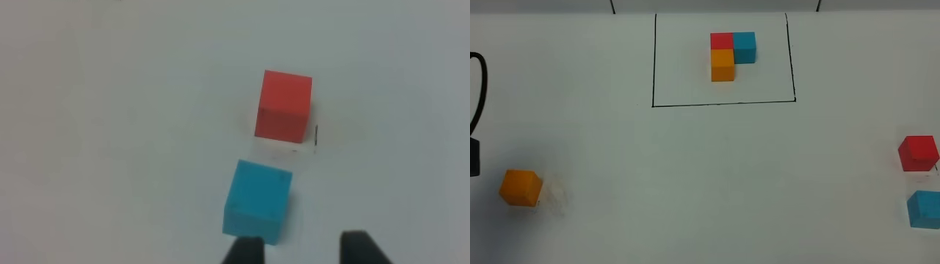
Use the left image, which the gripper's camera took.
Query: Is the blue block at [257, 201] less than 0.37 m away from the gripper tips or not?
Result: Yes.
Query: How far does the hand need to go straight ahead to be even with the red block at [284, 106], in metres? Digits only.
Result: 0.281
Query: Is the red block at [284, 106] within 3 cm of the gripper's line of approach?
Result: No.
